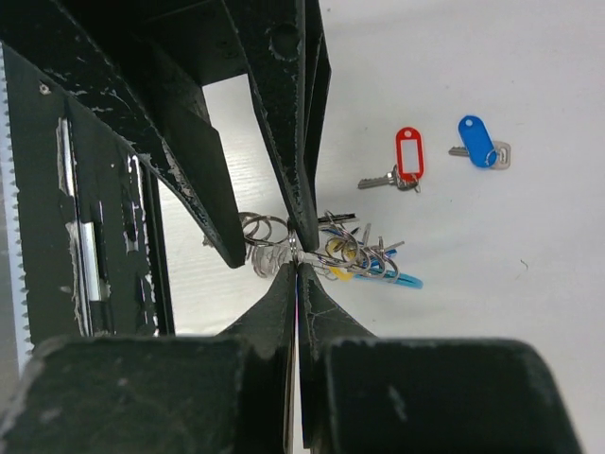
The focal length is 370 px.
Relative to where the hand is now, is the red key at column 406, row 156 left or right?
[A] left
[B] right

B

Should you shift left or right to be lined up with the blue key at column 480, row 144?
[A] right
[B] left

A

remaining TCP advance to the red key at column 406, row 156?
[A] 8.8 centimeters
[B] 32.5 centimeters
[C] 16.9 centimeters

C

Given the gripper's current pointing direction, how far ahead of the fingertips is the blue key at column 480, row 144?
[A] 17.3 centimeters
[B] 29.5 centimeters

A

